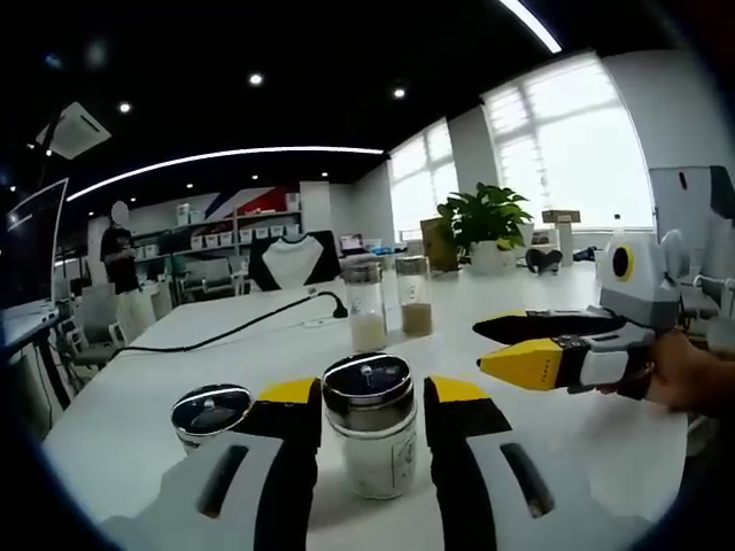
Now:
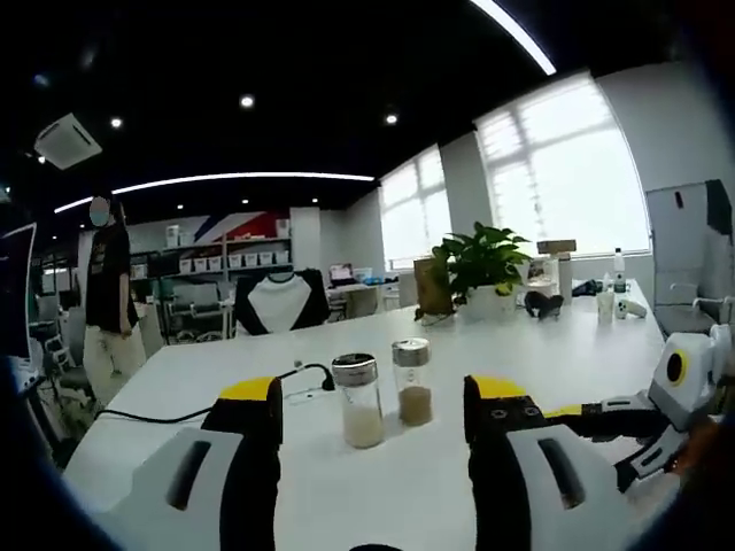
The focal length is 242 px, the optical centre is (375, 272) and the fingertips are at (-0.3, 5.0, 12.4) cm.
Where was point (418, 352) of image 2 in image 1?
[417, 262]
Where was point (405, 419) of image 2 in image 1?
[408, 332]
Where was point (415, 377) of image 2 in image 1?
[416, 294]
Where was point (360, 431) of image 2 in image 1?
[366, 330]
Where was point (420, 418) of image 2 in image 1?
[422, 330]
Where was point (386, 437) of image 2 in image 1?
[390, 344]
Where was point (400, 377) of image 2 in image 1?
[402, 293]
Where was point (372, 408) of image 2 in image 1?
[378, 316]
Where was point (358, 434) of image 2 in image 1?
[365, 336]
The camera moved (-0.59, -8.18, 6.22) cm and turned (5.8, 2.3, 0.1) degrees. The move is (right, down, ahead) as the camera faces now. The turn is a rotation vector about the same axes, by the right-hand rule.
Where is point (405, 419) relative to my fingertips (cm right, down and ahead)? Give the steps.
Same point in image 1: (408, 332)
Lens distortion: too large to triangulate
Depth by eye ≈ 29.9 cm
Right of the camera ≈ 4.4 cm
Down from the camera ≈ 21.0 cm
From the fingertips = (right, down, depth) - fingertips = (4.4, 21.0, 29.9) - (-0.3, 5.0, 12.4) = (4.7, 16.0, 17.5) cm
Between the fingers? no
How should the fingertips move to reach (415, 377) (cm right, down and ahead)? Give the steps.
Same point in image 1: (416, 294)
Lens distortion: too large to triangulate
Depth by eye ≈ 29.5 cm
Right of the camera ≈ 5.3 cm
Down from the camera ≈ 13.7 cm
From the fingertips = (right, down, depth) - fingertips = (5.3, 13.7, 29.5) - (-0.3, 5.0, 12.4) = (5.6, 8.7, 17.1) cm
Between the fingers? no
